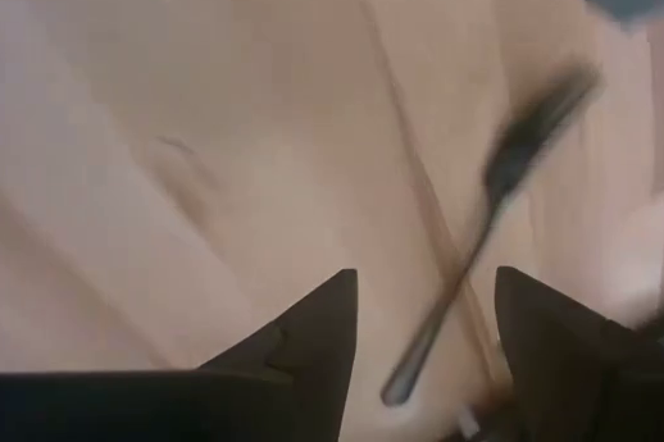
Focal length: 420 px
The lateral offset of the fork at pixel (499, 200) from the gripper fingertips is 0.042 m to the right.
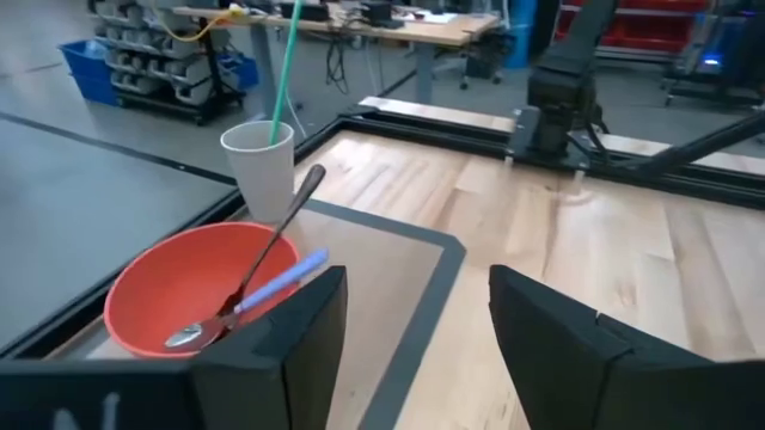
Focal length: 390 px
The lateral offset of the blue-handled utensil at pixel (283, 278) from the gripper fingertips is 0.092 m to the left.
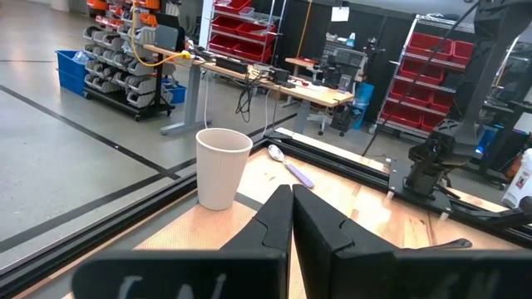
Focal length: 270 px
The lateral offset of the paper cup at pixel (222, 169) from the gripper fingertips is 0.076 m to the left.
